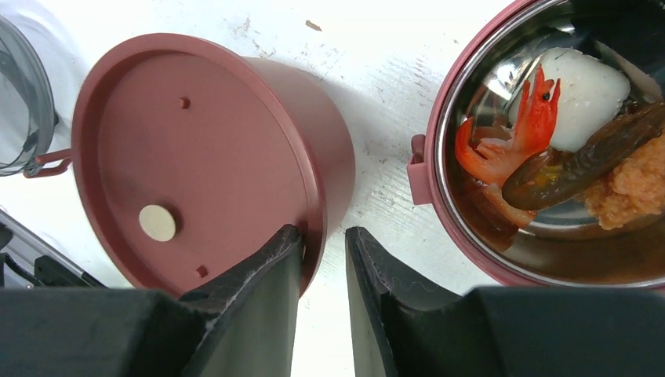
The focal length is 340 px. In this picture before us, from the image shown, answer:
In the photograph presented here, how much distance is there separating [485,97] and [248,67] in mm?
141

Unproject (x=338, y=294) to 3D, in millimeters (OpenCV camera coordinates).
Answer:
(7, 88, 280)

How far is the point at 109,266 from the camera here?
14.71 inches

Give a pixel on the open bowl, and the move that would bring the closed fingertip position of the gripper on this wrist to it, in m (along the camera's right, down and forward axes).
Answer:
(426, 181), offset (0.049, -0.021, 0.013)

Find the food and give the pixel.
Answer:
(548, 133)

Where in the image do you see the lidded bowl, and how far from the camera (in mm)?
(333, 158), 179 mm

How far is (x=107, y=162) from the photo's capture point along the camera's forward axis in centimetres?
18.8

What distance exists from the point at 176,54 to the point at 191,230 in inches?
3.43

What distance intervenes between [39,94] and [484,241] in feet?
1.156

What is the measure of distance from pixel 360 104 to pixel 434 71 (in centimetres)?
5.1

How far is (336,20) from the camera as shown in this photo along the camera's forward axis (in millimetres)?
217

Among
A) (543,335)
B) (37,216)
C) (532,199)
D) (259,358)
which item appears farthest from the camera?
(37,216)

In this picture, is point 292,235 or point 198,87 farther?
point 198,87

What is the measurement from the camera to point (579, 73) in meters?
0.157

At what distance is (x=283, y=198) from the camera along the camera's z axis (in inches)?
5.92

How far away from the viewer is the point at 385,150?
9.11 inches

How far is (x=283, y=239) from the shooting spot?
0.119 metres

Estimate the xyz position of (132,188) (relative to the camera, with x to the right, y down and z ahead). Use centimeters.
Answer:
(-10.9, 0.0, 18.7)

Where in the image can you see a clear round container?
(21,102)

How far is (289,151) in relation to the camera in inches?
5.53

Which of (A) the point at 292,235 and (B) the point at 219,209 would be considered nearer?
(A) the point at 292,235
